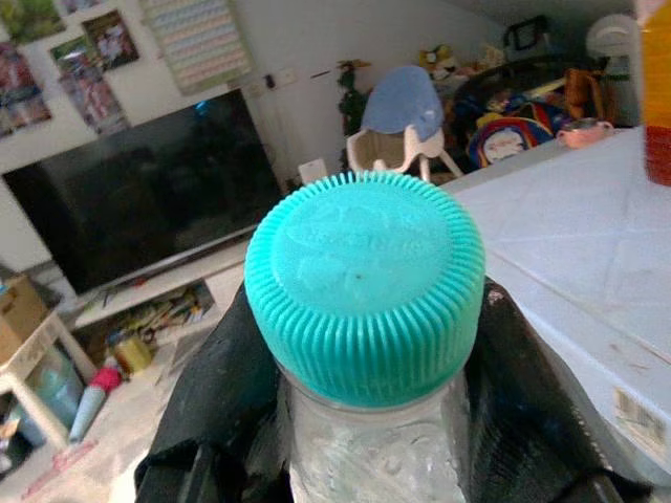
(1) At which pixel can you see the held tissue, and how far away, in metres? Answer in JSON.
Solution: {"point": null, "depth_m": null}
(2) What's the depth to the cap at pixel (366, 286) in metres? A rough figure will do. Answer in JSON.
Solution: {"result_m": 0.06}
